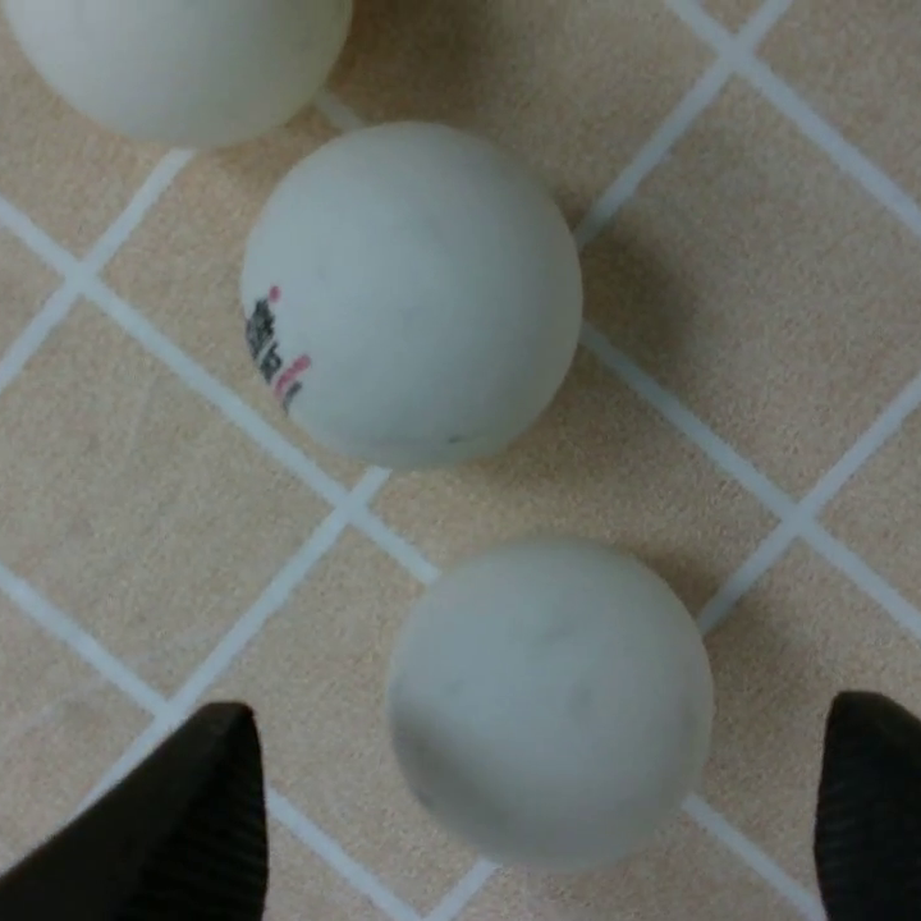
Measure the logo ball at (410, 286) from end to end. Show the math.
Real size ≈ 3.8 cm
Opposite edges: (392, 122), (431, 467)
Size in pixels = √((431 − 392)² + (467 − 122)²) = 347 px
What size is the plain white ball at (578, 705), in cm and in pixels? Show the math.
Real size ≈ 3.9 cm
Opposite edges: (386, 680), (712, 724)
Size in pixels = √((712 − 386)² + (724 − 680)²) = 329 px
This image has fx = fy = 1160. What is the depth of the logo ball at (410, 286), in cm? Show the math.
Distance = focal length × real size / size in pixels = 1160 × 3.8 / 347 = 12.7 cm
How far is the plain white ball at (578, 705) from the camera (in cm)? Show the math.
Distance = focal length × real size / size in pixels = 1160 × 3.9 / 329 = 13.8 cm
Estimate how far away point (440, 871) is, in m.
0.165
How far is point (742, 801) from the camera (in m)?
0.163
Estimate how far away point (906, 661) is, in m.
0.160
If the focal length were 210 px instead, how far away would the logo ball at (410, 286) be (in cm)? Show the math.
Distance = focal length × real size / size in pixels = 210 × 3.8 / 347 = 2.3 cm
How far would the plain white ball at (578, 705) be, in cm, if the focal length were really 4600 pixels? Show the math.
Distance = focal length × real size / size in pixels = 4600 × 3.9 / 329 = 54.5 cm
